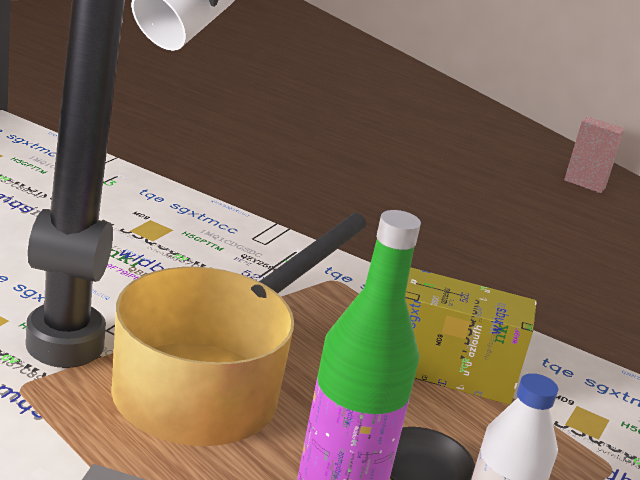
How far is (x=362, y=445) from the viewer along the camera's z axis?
32.90 inches

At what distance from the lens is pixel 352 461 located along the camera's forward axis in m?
0.843

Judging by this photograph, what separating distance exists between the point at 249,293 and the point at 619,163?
8.674 feet

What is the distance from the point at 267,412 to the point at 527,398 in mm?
288

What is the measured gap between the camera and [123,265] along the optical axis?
1.250 meters

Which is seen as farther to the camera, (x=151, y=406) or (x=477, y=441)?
(x=477, y=441)

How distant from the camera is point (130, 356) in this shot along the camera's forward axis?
3.173ft

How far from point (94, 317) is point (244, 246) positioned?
0.980ft

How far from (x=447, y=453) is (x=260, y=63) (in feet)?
9.589

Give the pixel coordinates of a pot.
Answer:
(208, 332)

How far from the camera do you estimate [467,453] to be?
100.9cm

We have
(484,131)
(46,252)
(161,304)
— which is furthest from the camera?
(484,131)

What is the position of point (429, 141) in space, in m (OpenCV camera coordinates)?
(0.351, -0.316, 3.403)

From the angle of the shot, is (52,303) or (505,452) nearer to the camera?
(505,452)

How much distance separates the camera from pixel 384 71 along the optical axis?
3.949 meters

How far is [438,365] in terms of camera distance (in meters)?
1.125

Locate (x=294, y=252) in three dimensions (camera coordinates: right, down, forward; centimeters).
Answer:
(-3.2, 1.6, 134.6)

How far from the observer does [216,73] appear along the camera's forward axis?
3635 mm
